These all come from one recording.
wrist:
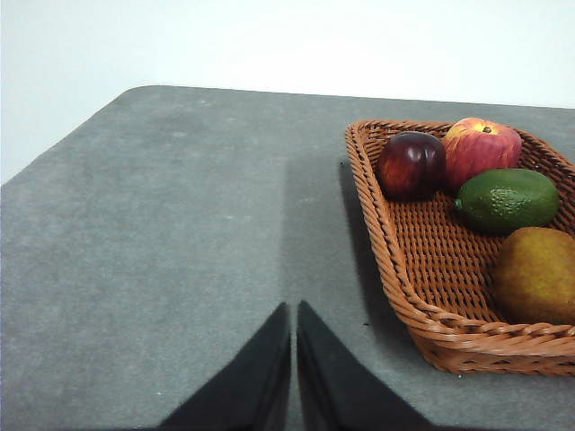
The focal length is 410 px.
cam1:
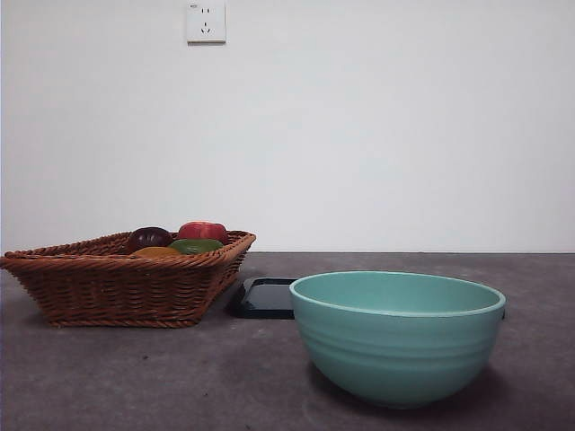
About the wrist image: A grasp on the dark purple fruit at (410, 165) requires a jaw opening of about 61mm.
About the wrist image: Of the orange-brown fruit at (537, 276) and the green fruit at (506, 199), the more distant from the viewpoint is the green fruit.
